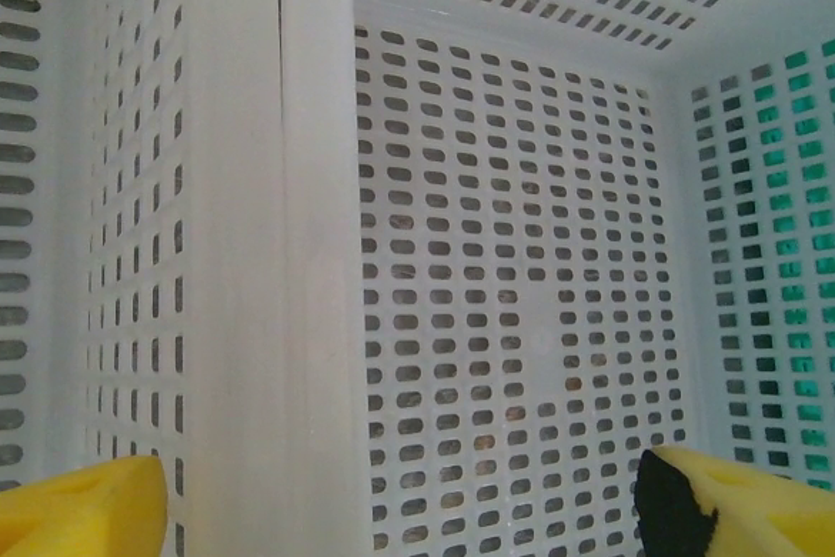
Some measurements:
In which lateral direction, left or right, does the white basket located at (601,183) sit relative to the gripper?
Right.

